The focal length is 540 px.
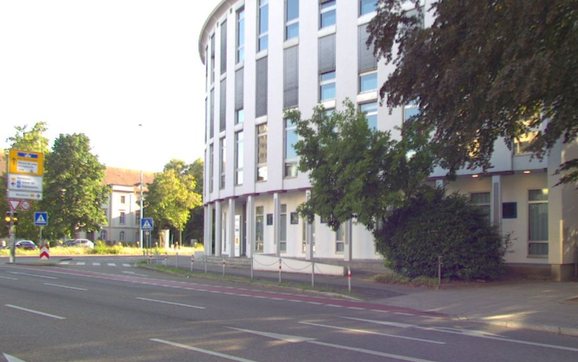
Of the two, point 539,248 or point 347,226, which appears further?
point 347,226

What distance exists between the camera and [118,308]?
1104 centimetres

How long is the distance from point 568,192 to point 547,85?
11517 millimetres

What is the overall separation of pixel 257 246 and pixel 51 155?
5456 centimetres

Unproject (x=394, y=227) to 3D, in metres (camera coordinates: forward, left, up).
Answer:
(19.98, -3.90, -1.69)

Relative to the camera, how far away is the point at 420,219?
61.2ft

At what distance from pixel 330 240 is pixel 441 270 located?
410 inches

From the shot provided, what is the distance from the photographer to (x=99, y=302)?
12350 mm

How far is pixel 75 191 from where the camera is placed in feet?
240

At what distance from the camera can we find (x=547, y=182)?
21487mm

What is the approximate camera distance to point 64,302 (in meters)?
12.1

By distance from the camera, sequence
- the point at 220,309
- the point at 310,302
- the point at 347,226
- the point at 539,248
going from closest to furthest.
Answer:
1. the point at 220,309
2. the point at 310,302
3. the point at 539,248
4. the point at 347,226

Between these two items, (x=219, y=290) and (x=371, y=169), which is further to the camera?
(x=371, y=169)

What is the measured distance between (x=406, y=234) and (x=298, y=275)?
576 centimetres

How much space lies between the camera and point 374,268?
80.5 feet

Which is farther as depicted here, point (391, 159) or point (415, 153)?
point (415, 153)

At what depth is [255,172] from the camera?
30.9m

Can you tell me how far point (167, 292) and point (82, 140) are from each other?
67.9 meters

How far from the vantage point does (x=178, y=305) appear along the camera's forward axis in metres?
12.2

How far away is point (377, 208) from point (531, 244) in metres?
7.86

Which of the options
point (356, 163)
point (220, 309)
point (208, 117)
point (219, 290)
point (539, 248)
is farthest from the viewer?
point (208, 117)

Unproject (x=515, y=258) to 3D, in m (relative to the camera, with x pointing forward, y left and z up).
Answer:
(21.96, -9.25, -3.08)

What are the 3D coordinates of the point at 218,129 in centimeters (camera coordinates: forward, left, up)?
(3545, 451, 318)
